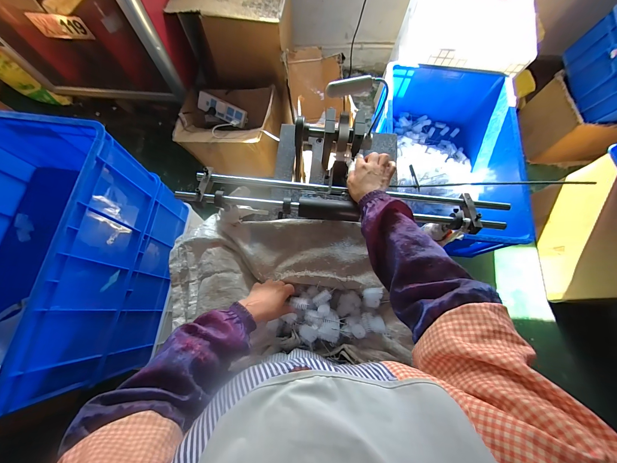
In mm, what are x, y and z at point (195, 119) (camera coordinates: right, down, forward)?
(-569, -563, 1309)

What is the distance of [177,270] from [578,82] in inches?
65.36

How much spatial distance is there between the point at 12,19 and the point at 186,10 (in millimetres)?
725

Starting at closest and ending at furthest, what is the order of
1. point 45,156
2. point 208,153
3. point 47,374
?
point 47,374 < point 45,156 < point 208,153

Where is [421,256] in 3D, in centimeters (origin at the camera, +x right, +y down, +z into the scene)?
(16.7, 3.7, 38.3)

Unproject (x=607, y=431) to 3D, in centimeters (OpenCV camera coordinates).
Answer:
(22.4, 15.0, 19.5)

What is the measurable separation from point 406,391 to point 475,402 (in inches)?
2.11

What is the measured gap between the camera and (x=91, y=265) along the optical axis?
0.607 metres

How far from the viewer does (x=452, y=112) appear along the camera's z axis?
1019mm

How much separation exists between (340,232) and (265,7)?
0.961m

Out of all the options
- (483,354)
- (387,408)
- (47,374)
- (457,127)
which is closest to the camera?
(387,408)

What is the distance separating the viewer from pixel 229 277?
0.582 meters

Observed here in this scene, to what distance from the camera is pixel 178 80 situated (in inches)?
46.78

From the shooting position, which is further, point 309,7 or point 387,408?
point 309,7

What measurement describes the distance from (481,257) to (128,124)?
199.0cm

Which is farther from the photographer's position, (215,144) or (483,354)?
(215,144)

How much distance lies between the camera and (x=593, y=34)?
3.338ft

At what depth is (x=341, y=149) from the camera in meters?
0.582

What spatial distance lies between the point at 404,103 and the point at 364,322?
0.861 meters

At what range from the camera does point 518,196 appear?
2.423ft

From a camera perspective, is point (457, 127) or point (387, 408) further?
point (457, 127)

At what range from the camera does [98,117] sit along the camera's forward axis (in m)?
1.544

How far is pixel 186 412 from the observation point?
0.330 m
